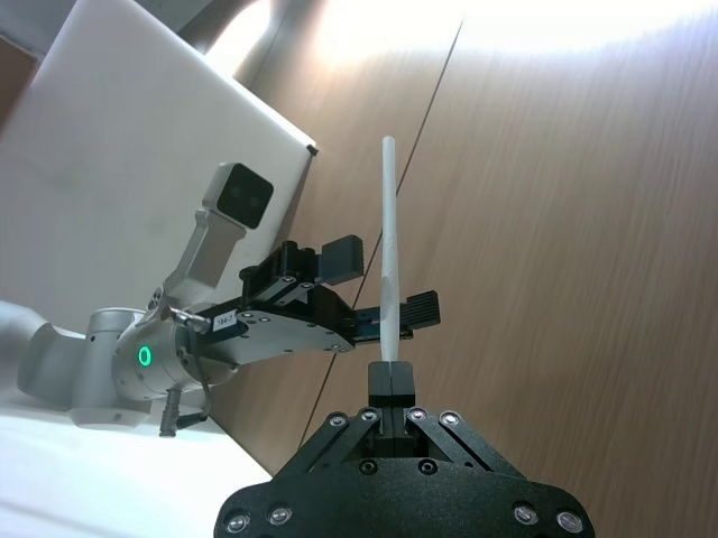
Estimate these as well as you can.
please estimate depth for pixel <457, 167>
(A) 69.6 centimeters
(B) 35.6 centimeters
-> A
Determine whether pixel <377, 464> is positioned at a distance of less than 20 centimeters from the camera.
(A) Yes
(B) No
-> A
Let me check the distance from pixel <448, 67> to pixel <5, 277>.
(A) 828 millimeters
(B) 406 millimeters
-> A
